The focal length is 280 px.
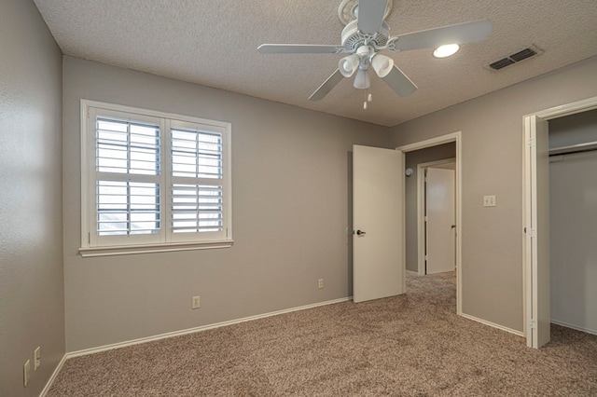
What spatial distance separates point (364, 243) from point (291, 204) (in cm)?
113

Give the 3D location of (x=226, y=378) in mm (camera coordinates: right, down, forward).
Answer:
(-522, 1304, 2033)

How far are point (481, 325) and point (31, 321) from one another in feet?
12.4

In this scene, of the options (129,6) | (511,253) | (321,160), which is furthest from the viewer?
(321,160)

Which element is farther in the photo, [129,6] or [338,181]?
[338,181]

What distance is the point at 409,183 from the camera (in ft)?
17.5

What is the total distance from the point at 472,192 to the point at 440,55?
1617mm

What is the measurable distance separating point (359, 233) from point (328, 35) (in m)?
2.38

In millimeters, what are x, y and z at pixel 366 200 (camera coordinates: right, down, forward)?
(897, 31, 3734)

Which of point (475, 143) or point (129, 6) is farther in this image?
point (475, 143)

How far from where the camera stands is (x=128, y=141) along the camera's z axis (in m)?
2.50

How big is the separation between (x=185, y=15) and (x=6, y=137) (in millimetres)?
1219

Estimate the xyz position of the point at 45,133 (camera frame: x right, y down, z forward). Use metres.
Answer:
(-1.73, -0.44, 1.92)

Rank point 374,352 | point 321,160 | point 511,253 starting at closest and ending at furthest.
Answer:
point 374,352 → point 511,253 → point 321,160

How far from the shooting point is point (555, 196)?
300cm

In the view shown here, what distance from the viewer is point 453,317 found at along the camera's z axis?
3.15m

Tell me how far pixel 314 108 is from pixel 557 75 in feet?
7.59

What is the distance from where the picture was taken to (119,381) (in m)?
2.00

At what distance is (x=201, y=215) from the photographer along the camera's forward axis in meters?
2.83

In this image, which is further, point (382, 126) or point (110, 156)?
point (382, 126)

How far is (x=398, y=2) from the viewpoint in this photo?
1.67 metres

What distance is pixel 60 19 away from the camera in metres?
1.86

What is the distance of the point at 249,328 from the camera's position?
285 cm
